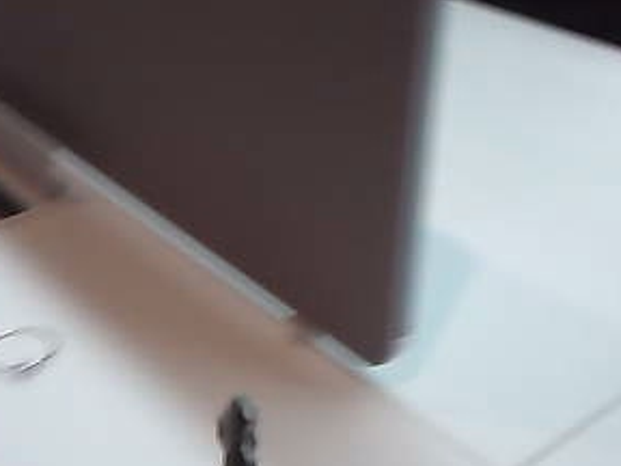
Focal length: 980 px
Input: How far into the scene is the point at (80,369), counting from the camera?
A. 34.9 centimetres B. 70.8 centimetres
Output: B. 70.8 centimetres
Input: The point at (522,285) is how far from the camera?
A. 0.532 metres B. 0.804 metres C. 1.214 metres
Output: B. 0.804 metres
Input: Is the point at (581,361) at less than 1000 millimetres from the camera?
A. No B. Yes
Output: B. Yes
